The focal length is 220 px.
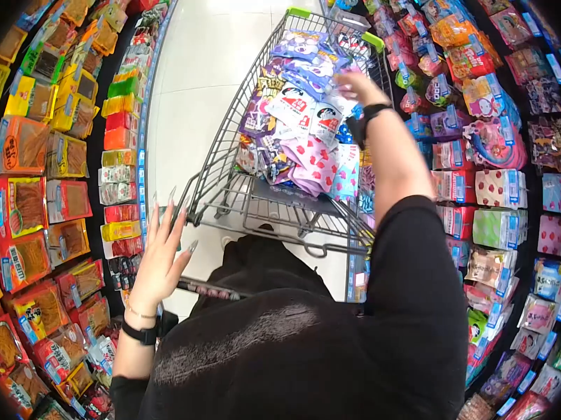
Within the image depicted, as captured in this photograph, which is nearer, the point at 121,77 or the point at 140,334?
the point at 140,334

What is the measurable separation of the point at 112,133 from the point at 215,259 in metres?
0.999

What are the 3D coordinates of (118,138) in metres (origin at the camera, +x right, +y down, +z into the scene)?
(-0.897, -0.406, 0.901)

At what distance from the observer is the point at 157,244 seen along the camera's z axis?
12.12 inches

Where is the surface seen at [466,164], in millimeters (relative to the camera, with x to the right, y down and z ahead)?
(758, -193, 621)

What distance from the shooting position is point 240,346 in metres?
0.198

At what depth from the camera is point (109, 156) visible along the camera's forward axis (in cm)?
95.2

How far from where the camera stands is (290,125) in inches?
25.09

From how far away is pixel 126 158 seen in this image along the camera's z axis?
3.348ft

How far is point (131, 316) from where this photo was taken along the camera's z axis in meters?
0.253

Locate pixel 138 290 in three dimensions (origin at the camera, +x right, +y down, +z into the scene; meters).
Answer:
(-0.225, 0.125, 0.270)

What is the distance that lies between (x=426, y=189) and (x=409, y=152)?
6.4 centimetres

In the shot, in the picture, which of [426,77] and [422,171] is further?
[426,77]

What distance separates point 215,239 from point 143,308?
3.274 ft

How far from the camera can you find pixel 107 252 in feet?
2.911

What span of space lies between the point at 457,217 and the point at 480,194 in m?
0.140

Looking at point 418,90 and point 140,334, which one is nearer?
point 140,334

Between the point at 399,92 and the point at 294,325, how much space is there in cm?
127.5

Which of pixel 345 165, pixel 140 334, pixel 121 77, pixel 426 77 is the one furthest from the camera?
pixel 121 77

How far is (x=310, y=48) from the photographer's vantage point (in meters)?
0.584

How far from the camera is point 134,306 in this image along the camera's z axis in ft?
0.853

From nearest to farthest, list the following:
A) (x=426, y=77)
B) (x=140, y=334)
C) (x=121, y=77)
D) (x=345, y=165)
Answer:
(x=140, y=334) < (x=345, y=165) < (x=426, y=77) < (x=121, y=77)

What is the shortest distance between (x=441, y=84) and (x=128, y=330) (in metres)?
1.237
